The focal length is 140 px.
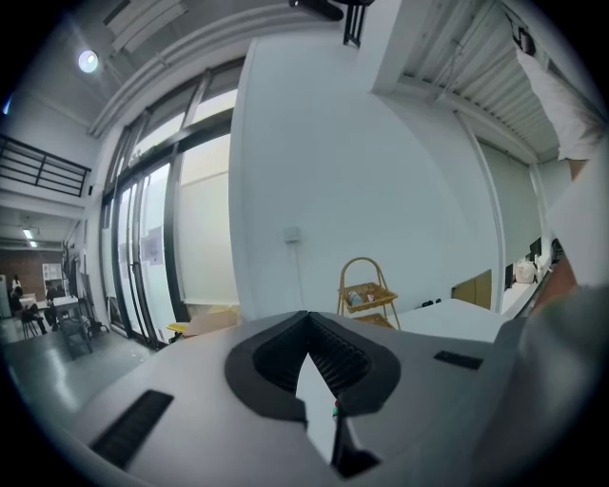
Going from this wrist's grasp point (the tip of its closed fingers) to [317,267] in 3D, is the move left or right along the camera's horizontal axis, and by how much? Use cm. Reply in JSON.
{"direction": "right", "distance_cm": 4.9}

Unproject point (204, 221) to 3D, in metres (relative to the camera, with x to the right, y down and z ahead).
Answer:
(-0.969, -0.191, 1.179)

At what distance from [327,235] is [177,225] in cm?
153.6

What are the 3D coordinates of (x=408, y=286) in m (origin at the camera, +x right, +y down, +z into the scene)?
(0.632, 0.283, 0.767)

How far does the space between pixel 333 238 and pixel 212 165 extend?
1430mm

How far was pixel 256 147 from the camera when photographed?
2.777ft

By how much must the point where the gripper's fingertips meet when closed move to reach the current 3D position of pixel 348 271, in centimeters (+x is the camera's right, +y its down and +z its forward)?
(22.7, 11.8, 67.9)

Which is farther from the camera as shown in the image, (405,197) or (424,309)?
(405,197)

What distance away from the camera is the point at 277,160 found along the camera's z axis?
0.835 m

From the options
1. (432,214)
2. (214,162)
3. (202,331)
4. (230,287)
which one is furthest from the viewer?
(214,162)

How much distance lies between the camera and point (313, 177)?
82.0 cm

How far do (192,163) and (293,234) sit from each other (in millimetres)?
1559

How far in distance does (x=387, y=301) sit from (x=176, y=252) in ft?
5.810

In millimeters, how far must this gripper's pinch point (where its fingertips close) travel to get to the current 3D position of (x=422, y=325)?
685

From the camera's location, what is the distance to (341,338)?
7.0cm

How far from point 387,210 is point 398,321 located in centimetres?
61.2

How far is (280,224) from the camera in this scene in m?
0.816

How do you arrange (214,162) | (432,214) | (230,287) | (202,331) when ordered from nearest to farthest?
(202,331)
(432,214)
(230,287)
(214,162)

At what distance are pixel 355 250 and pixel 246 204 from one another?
70.3 cm

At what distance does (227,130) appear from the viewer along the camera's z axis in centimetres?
121.7

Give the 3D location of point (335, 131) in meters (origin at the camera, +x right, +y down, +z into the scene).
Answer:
(0.191, -0.745, 0.828)

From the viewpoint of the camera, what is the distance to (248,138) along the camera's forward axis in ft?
2.802

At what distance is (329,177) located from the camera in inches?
32.13

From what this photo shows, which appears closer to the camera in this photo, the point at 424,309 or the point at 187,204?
the point at 424,309

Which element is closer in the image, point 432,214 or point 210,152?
point 432,214

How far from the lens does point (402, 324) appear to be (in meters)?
0.528

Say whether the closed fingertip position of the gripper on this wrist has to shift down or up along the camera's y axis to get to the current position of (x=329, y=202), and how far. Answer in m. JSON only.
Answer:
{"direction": "up", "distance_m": 0.281}
